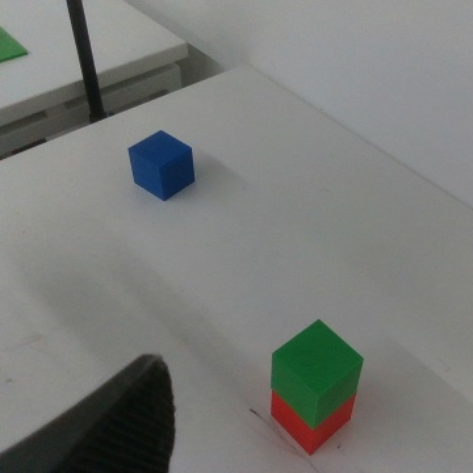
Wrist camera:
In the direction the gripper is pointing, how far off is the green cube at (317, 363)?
Something like 27.0 centimetres.

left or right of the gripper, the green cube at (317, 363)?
The green cube at (317, 363)? left.

